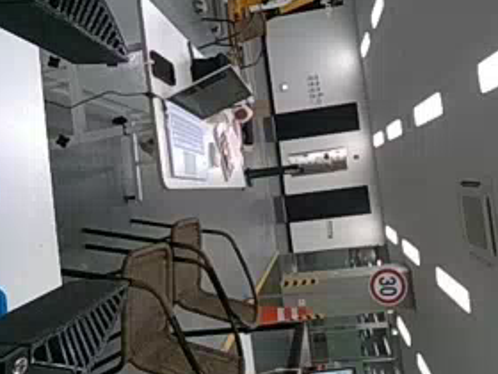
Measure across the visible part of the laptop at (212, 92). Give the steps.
Physical size ≈ 21.9 cm
Opposite edges: (183, 108), (240, 79)
Apparent size = sqrt((240 - 183)^2 + (108 - 79)^2) = 64 px
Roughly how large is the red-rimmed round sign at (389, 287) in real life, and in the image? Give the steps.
Physical size ≈ 43.5 cm
Opposite edges: (389, 269), (389, 305)
Apparent size = 305 - 269 = 36 px
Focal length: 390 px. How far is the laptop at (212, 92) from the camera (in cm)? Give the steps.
Distance from the camera = focal length * physical size / apparent size = 390 * 21.9 / 64 = 133.5 cm
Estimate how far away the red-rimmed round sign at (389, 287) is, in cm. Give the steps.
Distance from the camera = focal length * physical size / apparent size = 390 * 43.5 / 36 = 471.2 cm
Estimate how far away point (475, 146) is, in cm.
390.2
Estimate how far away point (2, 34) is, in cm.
50.9
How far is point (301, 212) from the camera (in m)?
8.421
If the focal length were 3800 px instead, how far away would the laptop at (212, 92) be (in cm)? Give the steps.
Distance from the camera = focal length * physical size / apparent size = 3800 * 21.9 / 64 = 1300.3 cm
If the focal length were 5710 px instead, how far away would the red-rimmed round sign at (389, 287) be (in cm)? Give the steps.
Distance from the camera = focal length * physical size / apparent size = 5710 * 43.5 / 36 = 6899.6 cm
